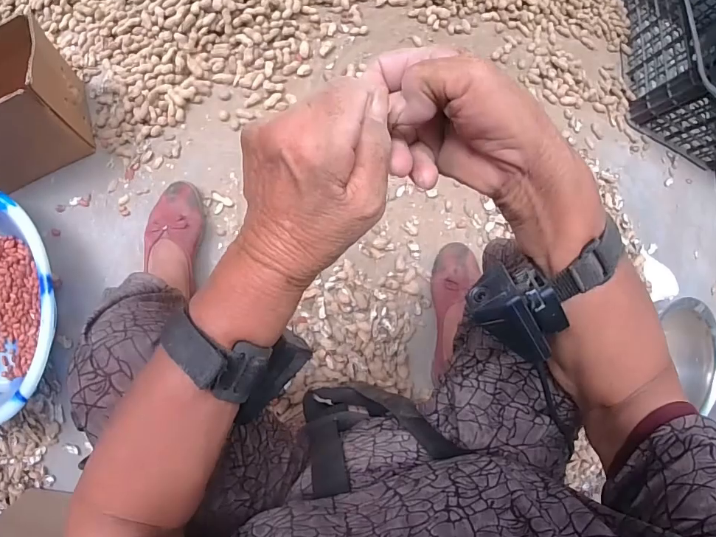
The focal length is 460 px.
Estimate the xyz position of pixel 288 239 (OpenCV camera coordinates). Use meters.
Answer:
(-0.034, -0.014, 0.218)

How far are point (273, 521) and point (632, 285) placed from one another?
279 mm

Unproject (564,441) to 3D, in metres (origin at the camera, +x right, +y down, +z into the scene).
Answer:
(0.181, 0.152, 0.347)

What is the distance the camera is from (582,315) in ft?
0.831

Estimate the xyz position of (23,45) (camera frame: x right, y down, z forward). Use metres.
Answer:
(-0.409, -0.272, 0.392)

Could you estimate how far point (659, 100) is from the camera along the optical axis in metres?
0.702

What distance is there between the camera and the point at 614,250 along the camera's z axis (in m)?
0.238

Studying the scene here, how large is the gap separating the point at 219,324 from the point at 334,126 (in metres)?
0.111

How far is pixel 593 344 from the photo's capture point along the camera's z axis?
25.9 centimetres

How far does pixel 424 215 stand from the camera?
0.729 meters

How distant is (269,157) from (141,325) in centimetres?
16.1

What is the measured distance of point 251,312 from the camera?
8.74 inches

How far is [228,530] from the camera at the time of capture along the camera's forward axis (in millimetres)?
298

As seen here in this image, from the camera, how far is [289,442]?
1.268 ft

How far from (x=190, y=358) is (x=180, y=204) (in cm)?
45.8

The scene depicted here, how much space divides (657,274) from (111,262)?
3.243 ft

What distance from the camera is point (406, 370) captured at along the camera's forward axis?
0.693 m
